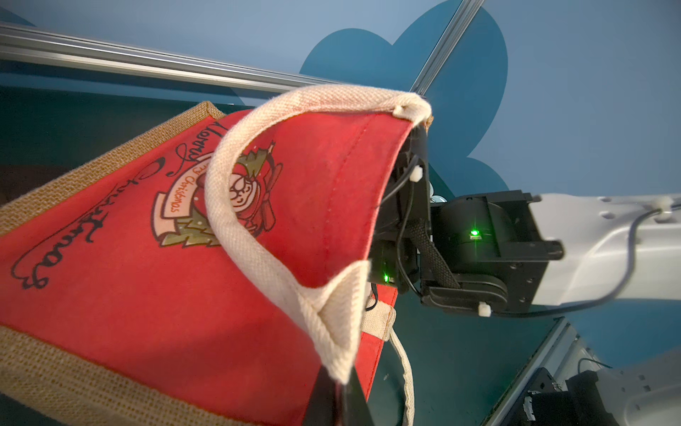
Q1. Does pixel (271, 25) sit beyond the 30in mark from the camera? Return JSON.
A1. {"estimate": false}

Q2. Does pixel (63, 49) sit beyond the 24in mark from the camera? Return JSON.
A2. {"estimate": false}

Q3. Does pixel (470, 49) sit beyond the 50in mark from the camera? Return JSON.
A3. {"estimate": false}

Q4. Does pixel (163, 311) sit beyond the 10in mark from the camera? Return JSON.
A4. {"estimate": false}

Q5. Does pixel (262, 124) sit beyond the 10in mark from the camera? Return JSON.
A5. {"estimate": false}

